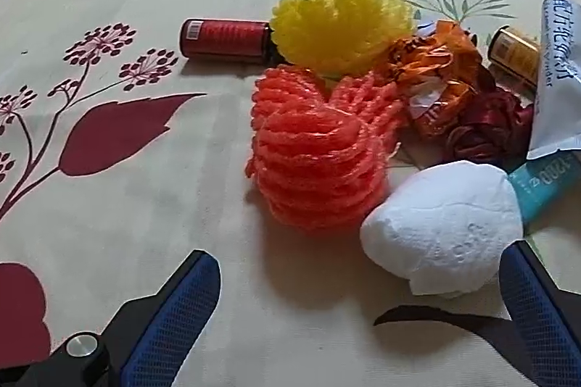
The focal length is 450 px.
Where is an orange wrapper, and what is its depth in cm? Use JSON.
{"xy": [434, 72], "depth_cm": 18.6}
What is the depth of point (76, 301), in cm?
14.3
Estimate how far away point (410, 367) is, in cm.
13.1
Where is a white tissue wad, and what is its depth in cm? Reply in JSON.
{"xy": [442, 232], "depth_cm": 12.8}
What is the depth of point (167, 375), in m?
0.08
